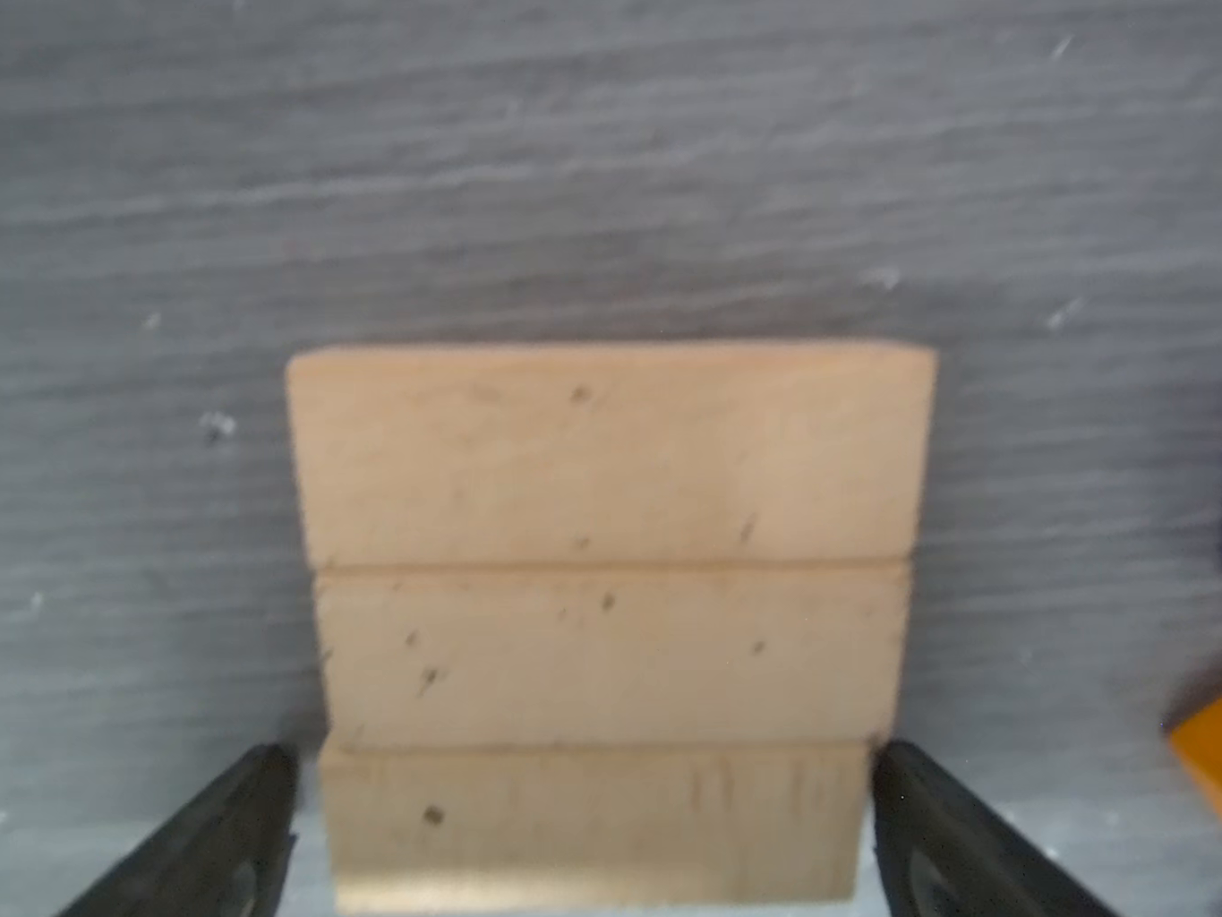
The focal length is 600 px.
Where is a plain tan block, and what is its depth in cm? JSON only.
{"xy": [515, 829], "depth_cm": 8.2}
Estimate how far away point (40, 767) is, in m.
0.10
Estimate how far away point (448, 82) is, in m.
0.07
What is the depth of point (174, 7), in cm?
7.2
